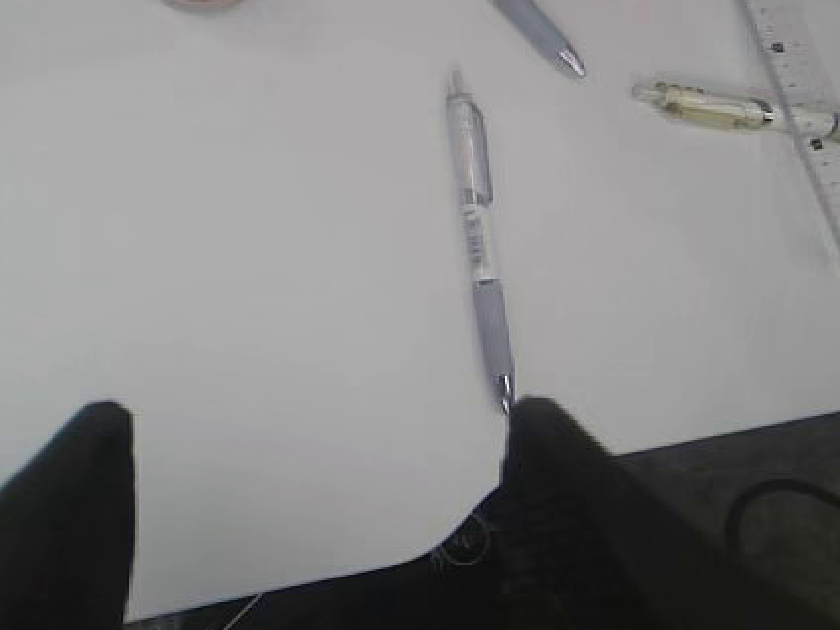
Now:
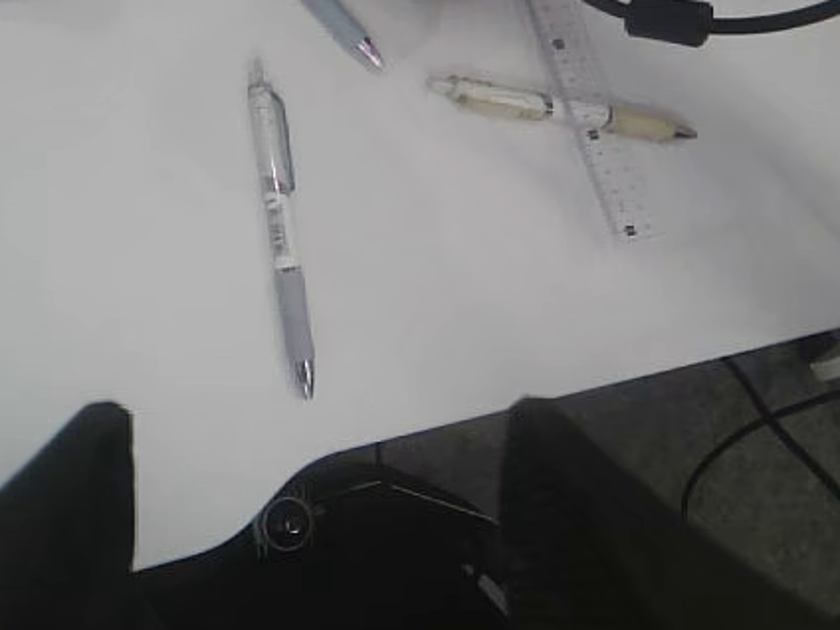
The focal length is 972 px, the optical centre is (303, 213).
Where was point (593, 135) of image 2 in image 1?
[816, 144]
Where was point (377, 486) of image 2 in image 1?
hidden
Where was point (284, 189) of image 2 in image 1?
[482, 200]
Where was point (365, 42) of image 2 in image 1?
[566, 50]
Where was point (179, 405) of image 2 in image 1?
[378, 415]
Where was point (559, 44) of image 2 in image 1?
[778, 48]
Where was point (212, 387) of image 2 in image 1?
[411, 398]
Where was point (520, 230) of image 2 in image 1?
[734, 246]
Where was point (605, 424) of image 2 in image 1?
[805, 454]
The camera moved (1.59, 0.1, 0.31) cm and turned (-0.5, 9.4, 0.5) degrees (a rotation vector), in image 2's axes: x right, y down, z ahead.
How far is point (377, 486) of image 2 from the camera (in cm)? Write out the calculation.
Match in image 1: hidden, so can't triangulate
Depth by eye ≈ 105.2 cm
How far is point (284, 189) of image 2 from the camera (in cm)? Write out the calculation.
Match in image 1: (482, 200)
Lens distortion: small
With the camera's turn undone = (482, 200) rotated by (0.5, -9.4, -0.5) degrees = (320, 191)
Disparity in x = 320 - 284 = 36 px
Pixels from centre = 320 - 303 = 17 px
Depth = (focal length · move right - pixels from centre · move ahead) / disparity = (972 · 1.59 - 17 · 0.31) / 36 = (1545.48 - 5.27) / 36 = 1540.21 / 36 = 42.8 cm
